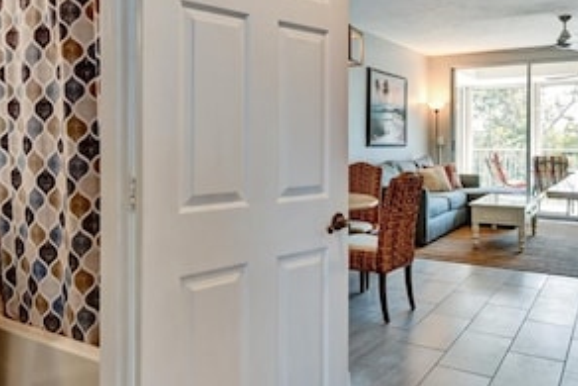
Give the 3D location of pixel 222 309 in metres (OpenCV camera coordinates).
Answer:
(-0.19, 0.34, 1.65)

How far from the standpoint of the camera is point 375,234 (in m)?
3.90

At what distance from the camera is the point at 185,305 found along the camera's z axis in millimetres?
1557

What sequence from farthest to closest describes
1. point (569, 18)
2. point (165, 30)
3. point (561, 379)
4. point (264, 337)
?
1. point (569, 18)
2. point (561, 379)
3. point (264, 337)
4. point (165, 30)

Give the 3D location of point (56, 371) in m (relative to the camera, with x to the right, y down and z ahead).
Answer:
(-0.97, 0.72, 2.40)

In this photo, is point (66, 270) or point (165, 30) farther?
point (66, 270)

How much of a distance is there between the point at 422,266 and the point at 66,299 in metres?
3.41

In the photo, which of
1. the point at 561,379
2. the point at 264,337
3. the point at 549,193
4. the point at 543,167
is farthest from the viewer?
the point at 543,167

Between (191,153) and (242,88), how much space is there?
0.86 ft

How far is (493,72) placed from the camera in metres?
7.82

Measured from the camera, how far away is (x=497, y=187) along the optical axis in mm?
7686

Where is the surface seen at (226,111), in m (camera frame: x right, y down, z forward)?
(-0.18, -0.26, 1.55)

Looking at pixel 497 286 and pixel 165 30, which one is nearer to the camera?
pixel 165 30

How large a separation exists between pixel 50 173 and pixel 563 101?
7.23 m

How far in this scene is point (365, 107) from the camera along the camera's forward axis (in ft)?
20.9

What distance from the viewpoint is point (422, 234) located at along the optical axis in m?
5.71

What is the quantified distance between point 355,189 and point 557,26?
3.26m

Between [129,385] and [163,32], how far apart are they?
0.97 metres

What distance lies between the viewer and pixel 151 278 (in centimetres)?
146

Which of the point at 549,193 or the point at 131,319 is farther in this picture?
the point at 549,193

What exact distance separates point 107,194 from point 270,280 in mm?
586

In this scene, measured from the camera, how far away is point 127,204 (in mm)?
1452

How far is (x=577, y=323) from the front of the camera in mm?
3422
